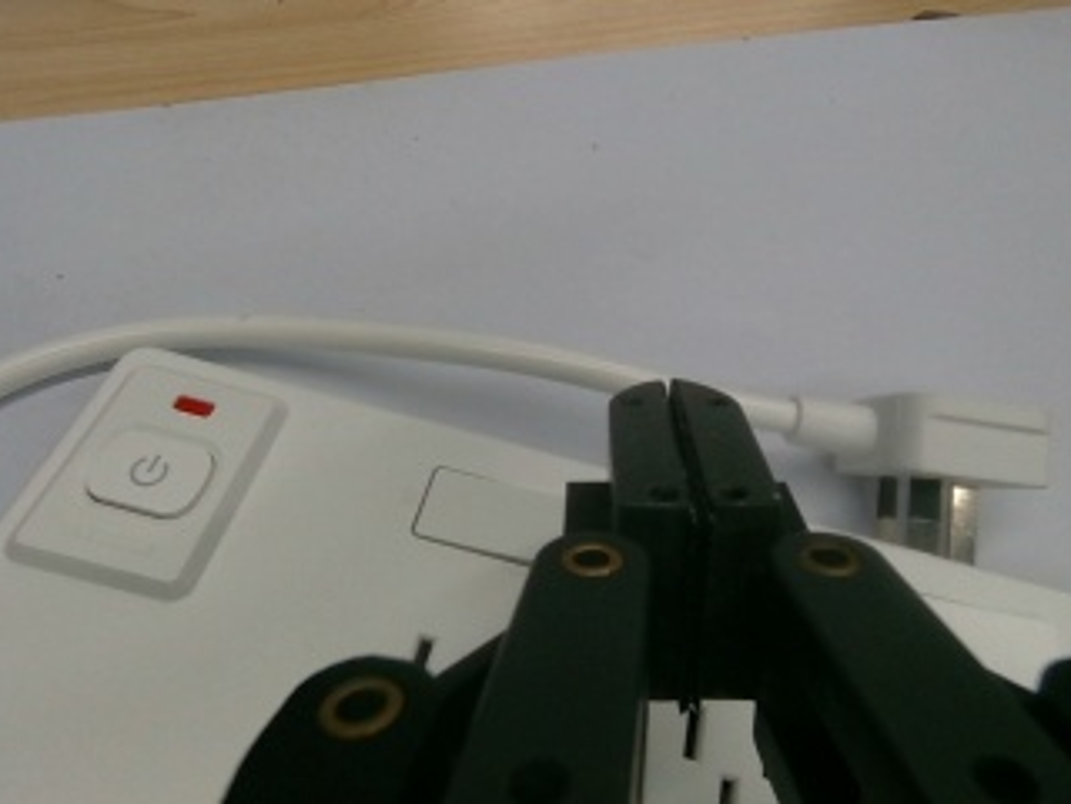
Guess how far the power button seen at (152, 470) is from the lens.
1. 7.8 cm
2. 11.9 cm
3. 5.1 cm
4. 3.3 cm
2
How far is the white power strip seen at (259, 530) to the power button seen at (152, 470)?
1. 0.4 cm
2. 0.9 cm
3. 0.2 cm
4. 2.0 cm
4
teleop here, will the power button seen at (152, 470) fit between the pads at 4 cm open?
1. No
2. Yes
2
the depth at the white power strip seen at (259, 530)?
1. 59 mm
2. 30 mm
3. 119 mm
3
